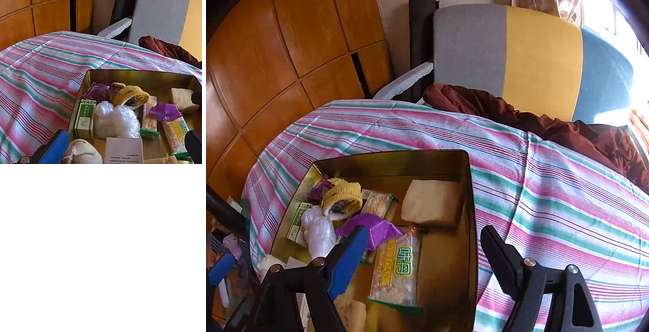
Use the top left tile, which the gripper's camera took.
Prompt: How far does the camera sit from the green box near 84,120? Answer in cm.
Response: 23.6 cm.

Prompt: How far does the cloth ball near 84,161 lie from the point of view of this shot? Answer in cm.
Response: 13.9 cm.

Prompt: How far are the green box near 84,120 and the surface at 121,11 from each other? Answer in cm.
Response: 101.8 cm.

